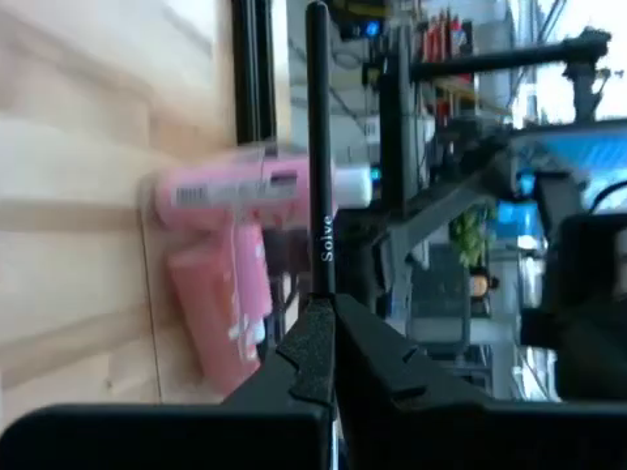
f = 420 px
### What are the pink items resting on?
The pink items are resting on a wooden surface.

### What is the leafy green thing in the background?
A plant

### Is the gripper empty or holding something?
Holding something

### Is the separation between the spot @ <318, 144> and the camera under 6.6 inches? Format: JSON
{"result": true}

